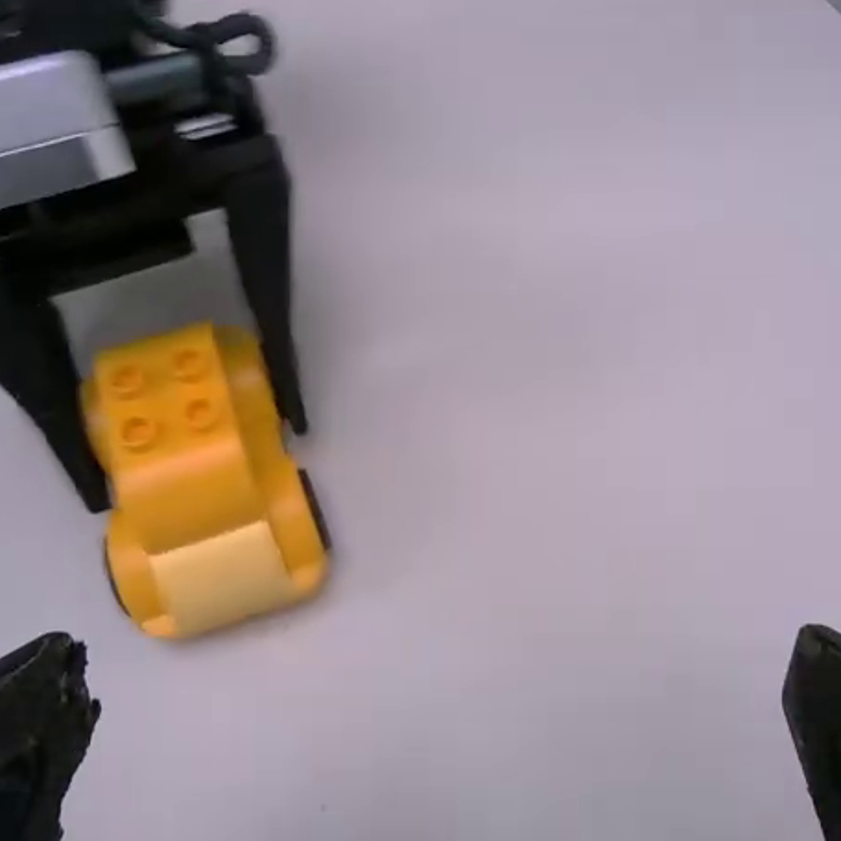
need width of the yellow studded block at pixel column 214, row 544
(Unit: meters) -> The yellow studded block at pixel column 214, row 544: about 0.05 m.
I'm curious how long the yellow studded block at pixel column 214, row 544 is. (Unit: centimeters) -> About 8 cm, I think.
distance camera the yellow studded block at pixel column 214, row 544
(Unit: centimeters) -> Close to 19 cm.
